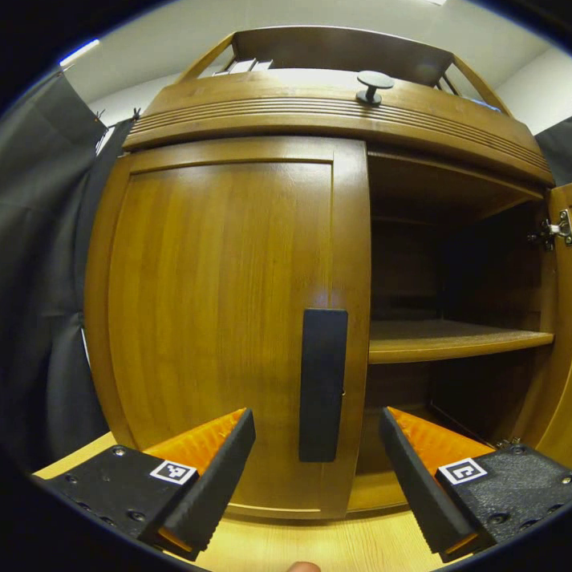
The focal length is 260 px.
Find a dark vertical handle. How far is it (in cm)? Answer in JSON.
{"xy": [322, 383], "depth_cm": 17.1}
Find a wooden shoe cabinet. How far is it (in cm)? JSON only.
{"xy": [337, 115], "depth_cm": 20.1}
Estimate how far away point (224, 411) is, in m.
0.19
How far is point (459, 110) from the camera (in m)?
0.21
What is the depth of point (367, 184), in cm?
20.7
